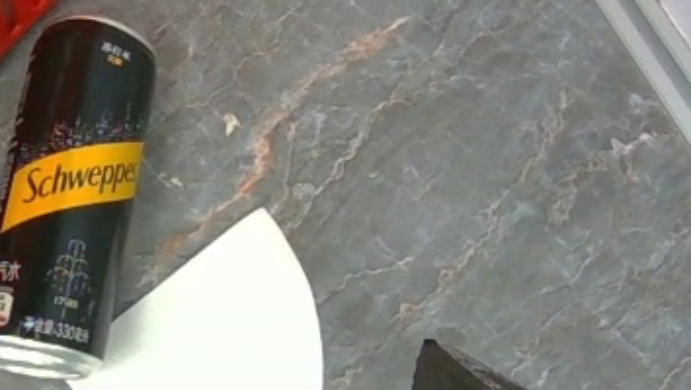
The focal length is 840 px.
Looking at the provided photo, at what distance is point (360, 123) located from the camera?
0.407 meters

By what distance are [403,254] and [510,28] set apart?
0.417ft

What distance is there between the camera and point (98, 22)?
348 millimetres

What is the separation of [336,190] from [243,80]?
0.232 ft

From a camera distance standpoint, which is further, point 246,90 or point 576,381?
point 246,90

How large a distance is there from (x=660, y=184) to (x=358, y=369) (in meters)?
0.163

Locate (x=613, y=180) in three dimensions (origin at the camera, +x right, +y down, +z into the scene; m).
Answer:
(0.118, -0.005, 0.412)

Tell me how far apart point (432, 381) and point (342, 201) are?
25.2cm

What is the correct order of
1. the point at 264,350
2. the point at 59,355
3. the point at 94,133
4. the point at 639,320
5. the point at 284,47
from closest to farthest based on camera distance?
the point at 59,355
the point at 94,133
the point at 264,350
the point at 639,320
the point at 284,47

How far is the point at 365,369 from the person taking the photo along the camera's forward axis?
36.7 cm

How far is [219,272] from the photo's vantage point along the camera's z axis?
1.223 feet

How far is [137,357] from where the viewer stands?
35.5cm

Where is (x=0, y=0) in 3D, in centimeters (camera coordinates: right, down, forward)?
(-15.0, -8.6, 35.5)

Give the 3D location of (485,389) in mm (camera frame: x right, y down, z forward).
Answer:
(19, 27, 121)

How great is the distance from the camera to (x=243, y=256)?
0.376 metres

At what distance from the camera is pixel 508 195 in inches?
15.86

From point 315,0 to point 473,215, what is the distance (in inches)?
5.16

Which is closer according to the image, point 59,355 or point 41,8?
point 59,355

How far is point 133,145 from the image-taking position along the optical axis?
1.147ft

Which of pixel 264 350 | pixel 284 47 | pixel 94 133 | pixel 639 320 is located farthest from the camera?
pixel 284 47

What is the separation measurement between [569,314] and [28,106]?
0.249m

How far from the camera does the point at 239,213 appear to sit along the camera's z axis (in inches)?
15.16
